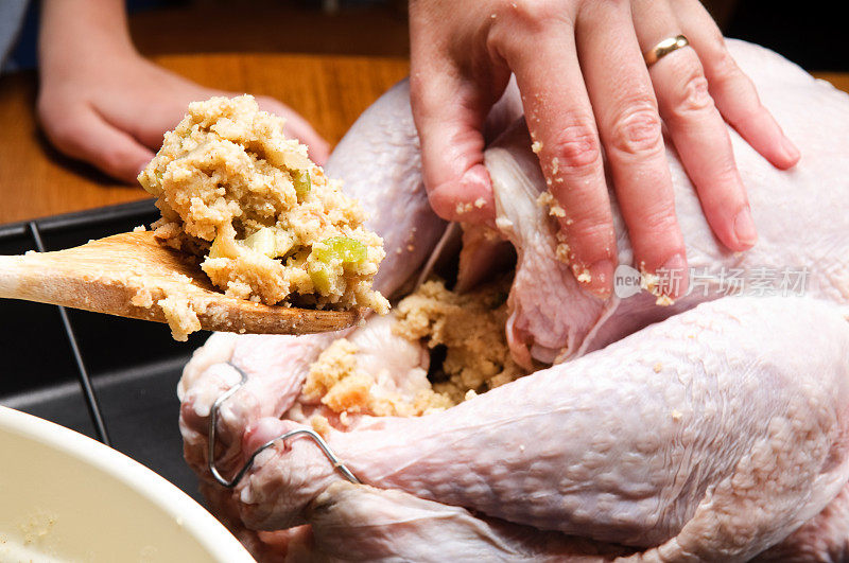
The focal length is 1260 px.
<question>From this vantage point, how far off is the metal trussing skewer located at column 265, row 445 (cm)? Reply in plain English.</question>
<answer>Measured from the camera, the metal trussing skewer located at column 265, row 445 is 41.5 centimetres away.</answer>
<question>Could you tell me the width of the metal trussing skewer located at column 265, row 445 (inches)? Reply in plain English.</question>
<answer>To fit around the metal trussing skewer located at column 265, row 445, the fingers should spread 2.0 inches.</answer>
